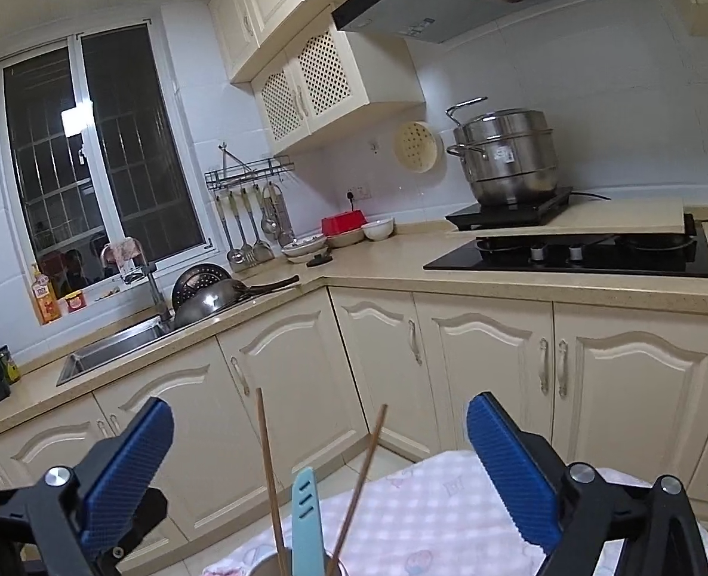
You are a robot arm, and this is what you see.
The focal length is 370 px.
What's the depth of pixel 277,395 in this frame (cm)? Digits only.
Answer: 121.9
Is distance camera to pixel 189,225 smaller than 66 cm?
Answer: no
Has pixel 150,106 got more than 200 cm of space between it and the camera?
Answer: no
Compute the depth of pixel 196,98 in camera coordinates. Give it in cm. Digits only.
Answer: 151.4
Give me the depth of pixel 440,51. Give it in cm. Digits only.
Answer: 119.1
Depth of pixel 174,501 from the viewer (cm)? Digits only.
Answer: 98.2
